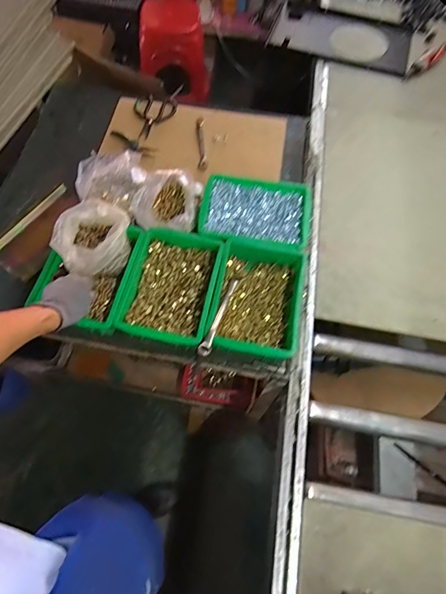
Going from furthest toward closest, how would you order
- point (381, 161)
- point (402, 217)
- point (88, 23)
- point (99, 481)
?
point (88, 23)
point (99, 481)
point (381, 161)
point (402, 217)

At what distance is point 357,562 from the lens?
65.5 cm

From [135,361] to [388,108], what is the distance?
3.584 ft

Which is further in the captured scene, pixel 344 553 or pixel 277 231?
pixel 277 231

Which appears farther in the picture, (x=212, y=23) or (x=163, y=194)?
(x=212, y=23)

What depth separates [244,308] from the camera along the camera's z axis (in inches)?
32.30

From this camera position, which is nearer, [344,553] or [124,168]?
[344,553]

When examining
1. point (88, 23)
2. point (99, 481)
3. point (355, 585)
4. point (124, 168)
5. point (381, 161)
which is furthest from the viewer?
point (88, 23)

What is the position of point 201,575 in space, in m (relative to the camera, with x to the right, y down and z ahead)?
(-0.072, 0.901, 1.250)

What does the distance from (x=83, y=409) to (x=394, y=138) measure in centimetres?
140.4

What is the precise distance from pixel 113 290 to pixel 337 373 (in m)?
0.615

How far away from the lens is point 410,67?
124.2 cm

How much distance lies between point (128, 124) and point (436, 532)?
3.912ft

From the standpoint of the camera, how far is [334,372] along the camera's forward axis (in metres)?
1.026

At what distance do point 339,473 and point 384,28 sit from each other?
5.008ft

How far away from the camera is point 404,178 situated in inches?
40.76

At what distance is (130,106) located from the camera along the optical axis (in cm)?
108.5

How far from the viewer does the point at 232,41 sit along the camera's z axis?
206.7cm

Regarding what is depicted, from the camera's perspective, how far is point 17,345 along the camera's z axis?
51.4 centimetres

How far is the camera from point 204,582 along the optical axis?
1.236m

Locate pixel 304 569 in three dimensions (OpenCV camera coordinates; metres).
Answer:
(0.136, 0.458, 0.656)

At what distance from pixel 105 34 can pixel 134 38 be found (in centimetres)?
17.1

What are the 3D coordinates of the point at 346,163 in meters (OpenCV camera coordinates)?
(0.343, -0.374, 1.053)
